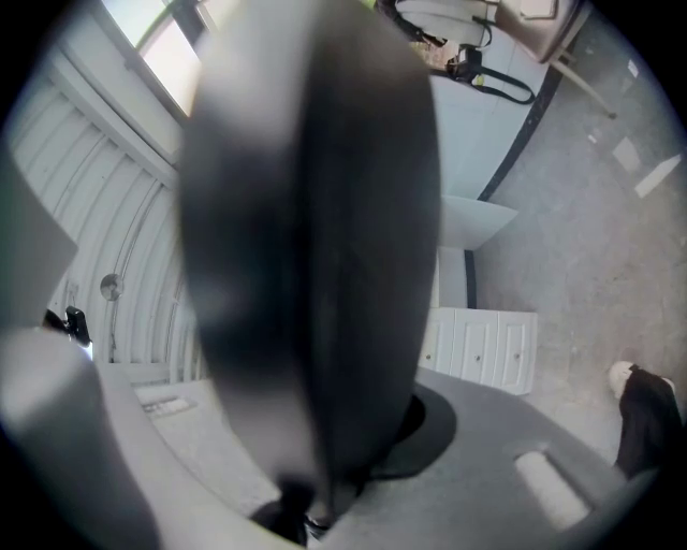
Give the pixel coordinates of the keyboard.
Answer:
(323, 248)

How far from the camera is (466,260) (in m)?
1.146

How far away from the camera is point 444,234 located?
104.2 centimetres

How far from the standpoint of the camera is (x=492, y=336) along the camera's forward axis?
51.8 centimetres

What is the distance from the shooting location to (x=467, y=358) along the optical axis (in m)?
0.518

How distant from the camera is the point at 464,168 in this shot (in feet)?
2.476

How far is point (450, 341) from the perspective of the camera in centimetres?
55.1

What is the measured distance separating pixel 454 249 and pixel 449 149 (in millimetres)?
775

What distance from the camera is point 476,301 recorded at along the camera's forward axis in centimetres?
105.1

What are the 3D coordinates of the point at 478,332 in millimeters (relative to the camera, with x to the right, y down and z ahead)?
(545, 236, 536)

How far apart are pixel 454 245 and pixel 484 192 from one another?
1.504 feet

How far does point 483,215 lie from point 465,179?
0.274 meters

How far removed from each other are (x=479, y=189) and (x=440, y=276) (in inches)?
27.39

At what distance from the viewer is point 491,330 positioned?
52.6cm

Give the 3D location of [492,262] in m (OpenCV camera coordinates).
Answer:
(1.028, -0.086, 0.906)
